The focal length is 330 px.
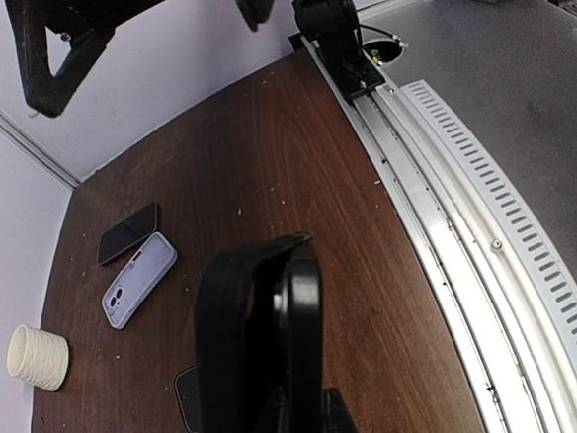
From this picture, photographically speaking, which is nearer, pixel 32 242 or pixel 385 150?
pixel 385 150

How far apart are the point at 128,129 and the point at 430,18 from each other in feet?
2.413

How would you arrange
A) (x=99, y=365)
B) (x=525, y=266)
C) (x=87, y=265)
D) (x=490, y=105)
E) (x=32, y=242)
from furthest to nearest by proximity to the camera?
(x=32, y=242) > (x=87, y=265) > (x=99, y=365) > (x=490, y=105) > (x=525, y=266)

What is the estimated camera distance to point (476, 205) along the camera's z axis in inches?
11.94

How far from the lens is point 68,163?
792mm

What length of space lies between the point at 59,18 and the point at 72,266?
0.614 m

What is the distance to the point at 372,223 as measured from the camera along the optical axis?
0.347 m

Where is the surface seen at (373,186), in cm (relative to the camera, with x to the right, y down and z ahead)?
(9.8, -3.5, 37.3)

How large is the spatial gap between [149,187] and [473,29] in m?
0.654

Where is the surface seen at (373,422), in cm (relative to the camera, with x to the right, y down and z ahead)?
(7.2, 17.5, 23.9)

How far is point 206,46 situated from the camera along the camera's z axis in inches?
25.72

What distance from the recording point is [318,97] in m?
0.511

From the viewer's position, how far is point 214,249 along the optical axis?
1.397 ft

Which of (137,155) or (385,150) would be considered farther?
(137,155)

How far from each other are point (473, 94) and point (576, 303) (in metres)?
0.297

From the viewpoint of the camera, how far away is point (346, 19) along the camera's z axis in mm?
424

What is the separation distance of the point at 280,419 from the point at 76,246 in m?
0.709

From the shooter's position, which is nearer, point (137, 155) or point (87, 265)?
point (87, 265)

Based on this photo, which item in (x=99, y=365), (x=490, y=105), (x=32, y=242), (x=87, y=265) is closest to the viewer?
(x=490, y=105)

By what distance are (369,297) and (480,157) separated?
0.202 metres

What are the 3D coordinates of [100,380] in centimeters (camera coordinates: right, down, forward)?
(-27.8, 23.4, 39.2)

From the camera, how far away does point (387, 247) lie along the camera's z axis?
0.325 metres

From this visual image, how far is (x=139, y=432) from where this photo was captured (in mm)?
322
